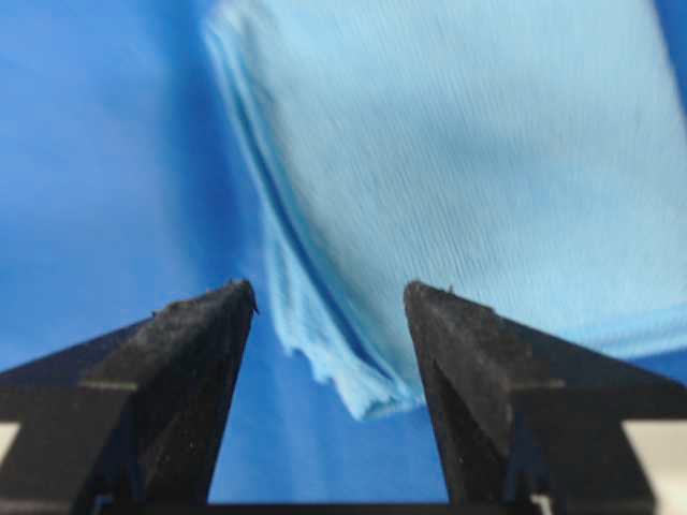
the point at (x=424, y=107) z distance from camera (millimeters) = 246
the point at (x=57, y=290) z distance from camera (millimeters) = 274
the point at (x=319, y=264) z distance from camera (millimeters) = 246
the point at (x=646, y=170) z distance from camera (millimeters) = 235
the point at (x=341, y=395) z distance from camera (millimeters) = 234
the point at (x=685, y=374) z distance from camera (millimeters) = 244
